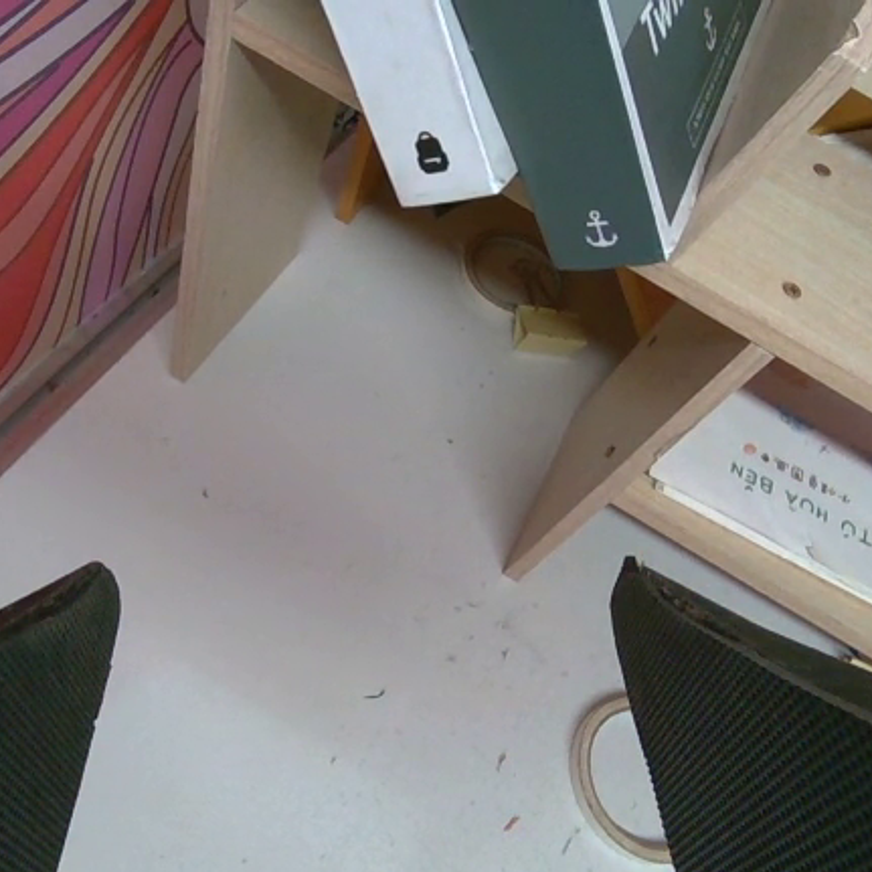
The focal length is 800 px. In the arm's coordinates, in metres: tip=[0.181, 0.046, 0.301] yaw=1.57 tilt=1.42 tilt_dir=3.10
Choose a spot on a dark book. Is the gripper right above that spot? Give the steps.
Dark book: pixel (612, 92)
Spot straight below the gripper: (203, 813)
Error right in the image ≈ 0.065 m
Error up in the image ≈ 0.146 m
Image right, in the arm's axes = (cos(yaw), sin(yaw)) = (cos(1.57), sin(1.57)) = (0.001, 1.000)
Image up, in the arm's axes = (-sin(yaw), cos(yaw)) = (-1.000, 0.001)
Move = error right × image right + error up × image up = 0.065 × (0.001, 1.000) + 0.146 × (-1.000, 0.001) = (-0.146, 0.065) m
Goal = tip + move = (0.181, 0.046) + (-0.146, 0.065) = (0.035, 0.111) m
Distance to move = √((-0.146)² + 0.065²) = 0.160 m
Lined up (within 0.02 m)? 0.160 ≥ 0.02, so no
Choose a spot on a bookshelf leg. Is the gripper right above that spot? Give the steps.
Bookshelf leg: pixel (692, 363)
Spot straight below the gripper: (203, 813)
Error right in the image ≈ 0.189 m
Error up in the image ≈ 0.178 m
Image right, in the arm's axes = (cos(yaw), sin(yaw)) = (cos(1.57), sin(1.57)) = (0.001, 1.000)
Image up, in the arm's axes = (-sin(yaw), cos(yaw)) = (-1.000, 0.001)
Move = error right × image right + error up × image up = 0.189 × (0.001, 1.000) + 0.178 × (-1.000, 0.001) = (-0.178, 0.189) m
Goal = tip + move = (0.181, 0.046) + (-0.178, 0.189) = (0.003, 0.235) m
Distance to move = √((-0.178)² + 0.189²) = 0.260 m
Lined up (within 0.02 m)? 0.260 ≥ 0.02, so no
